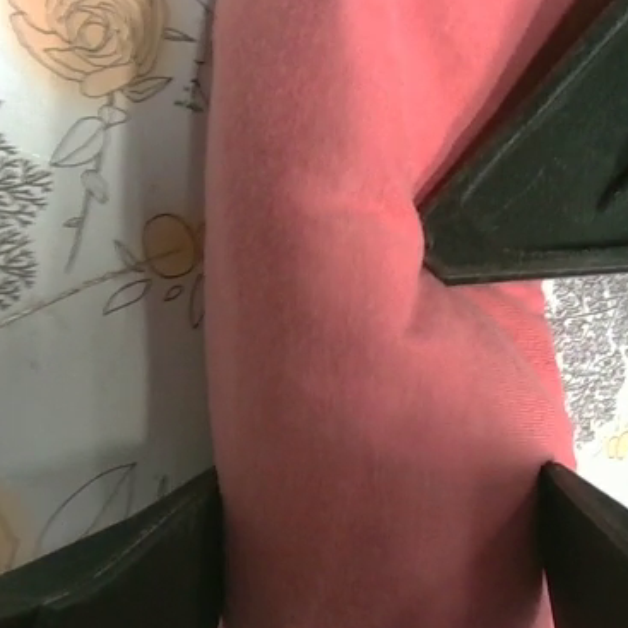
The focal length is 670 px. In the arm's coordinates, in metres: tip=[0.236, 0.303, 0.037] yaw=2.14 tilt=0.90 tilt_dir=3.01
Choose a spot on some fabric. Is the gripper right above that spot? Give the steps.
Fabric: at (387, 416)
Where the gripper would land: (384, 477)
Error right in the image ≈ -0.017 m
Error up in the image ≈ 0.022 m
Image right, in the arm's axes = (cos(yaw), sin(yaw)) = (cos(2.14), sin(2.14)) = (-0.539, 0.842)
Image up, in the arm's axes = (-sin(yaw), cos(yaw)) = (-0.842, -0.539)
Move = error right * image right + error up * image up = -0.017 * (-0.539, 0.842) + 0.022 * (-0.842, -0.539) = (-0.009, -0.026) m
Target = tip + move = (0.236, 0.303) + (-0.009, -0.026) = (0.227, 0.277) m
Length of the move = sqrt((-0.009)^2 + (-0.026)^2) = 0.028 m
Lined up (within 0.02 m)? 0.028 >= 0.02, so no
